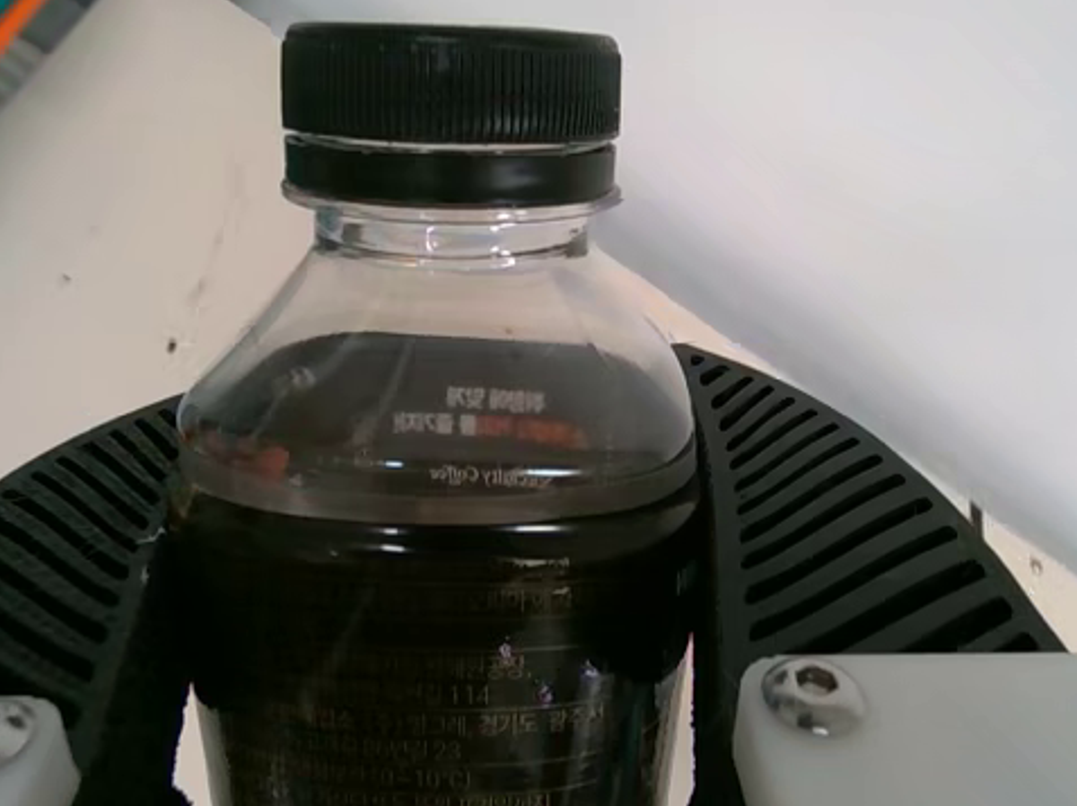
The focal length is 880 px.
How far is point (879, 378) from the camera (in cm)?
75.1
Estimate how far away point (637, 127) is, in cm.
60.9
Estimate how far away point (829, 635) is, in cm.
7.9
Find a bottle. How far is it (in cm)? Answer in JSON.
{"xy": [430, 549], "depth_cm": 8.2}
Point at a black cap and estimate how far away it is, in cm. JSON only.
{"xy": [416, 86], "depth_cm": 8.7}
